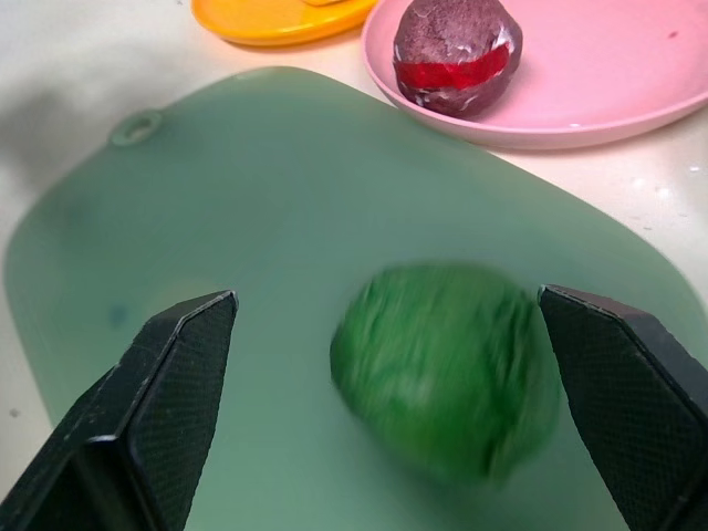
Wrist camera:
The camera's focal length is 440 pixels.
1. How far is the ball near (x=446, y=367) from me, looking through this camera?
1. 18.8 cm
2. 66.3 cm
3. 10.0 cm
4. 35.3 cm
3
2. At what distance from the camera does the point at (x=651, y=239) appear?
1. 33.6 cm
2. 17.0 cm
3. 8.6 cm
2
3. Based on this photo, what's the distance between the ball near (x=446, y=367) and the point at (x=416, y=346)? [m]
0.009 m.
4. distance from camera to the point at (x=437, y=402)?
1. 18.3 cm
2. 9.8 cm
2
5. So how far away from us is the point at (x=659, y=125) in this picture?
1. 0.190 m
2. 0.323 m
1
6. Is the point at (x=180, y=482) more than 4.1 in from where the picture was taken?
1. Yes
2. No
2
